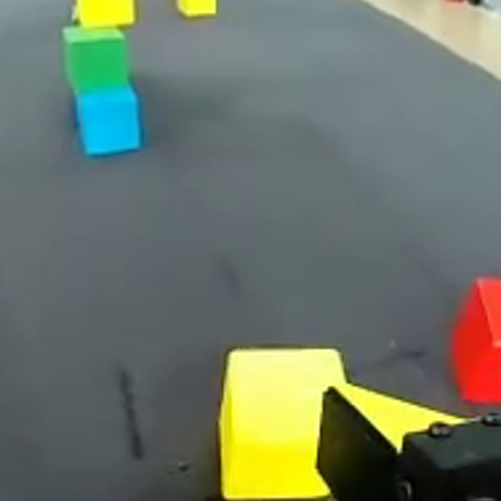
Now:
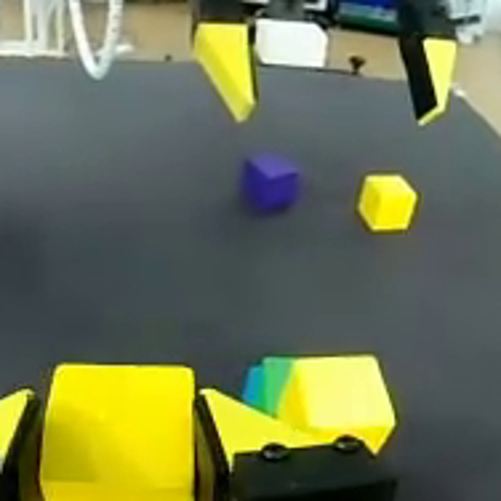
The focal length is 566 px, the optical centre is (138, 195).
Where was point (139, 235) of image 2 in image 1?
[13, 38]
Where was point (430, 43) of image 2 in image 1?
out of view
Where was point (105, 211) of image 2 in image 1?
out of view
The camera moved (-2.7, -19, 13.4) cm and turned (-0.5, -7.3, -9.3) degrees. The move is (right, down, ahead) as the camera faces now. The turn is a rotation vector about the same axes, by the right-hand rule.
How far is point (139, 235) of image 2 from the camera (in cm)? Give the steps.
Same point in image 1: (13, 38)
Lens distortion: too large to triangulate
Depth by eye ~ 37.8 cm
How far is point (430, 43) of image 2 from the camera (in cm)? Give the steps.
Same point in image 1: out of view, so can't triangulate
Depth by eye ~ 22.8 cm
